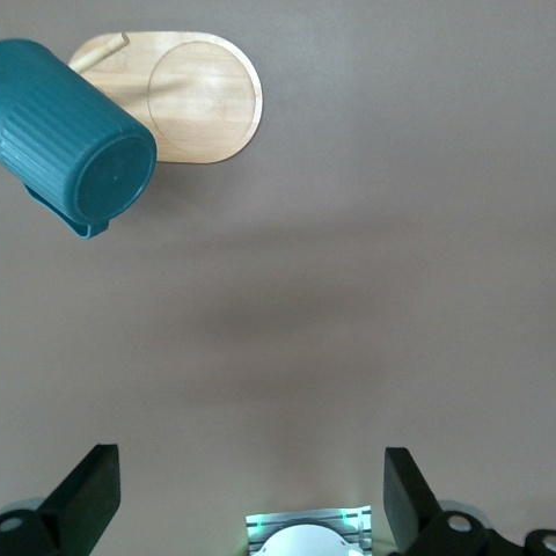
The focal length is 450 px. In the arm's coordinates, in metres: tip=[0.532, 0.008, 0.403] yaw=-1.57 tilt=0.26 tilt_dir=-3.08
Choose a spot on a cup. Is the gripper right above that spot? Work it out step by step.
Cup: pixel (53, 132)
Going straight down, the gripper lands at: (267, 218)
Offset right in the image ≈ -0.116 m
Offset up in the image ≈ 0.110 m
Image right, in the arm's axes = (cos(yaw), sin(yaw)) = (cos(-1.57), sin(-1.57)) = (0.001, -1.000)
Image up, in the arm's axes = (-sin(yaw), cos(yaw)) = (1.000, 0.001)
Move = offset right × image right + offset up × image up = -0.116 × (0.001, -1.000) + 0.110 × (1.000, 0.001) = (0.110, 0.116) m
Target = tip + move = (0.532, 0.008) + (0.110, 0.116) = (0.642, 0.124) m
Length of the move = √(0.110² + 0.116²) = 0.160 m
Lined up (within 0.02 m)? 0.160 ≥ 0.02, so no
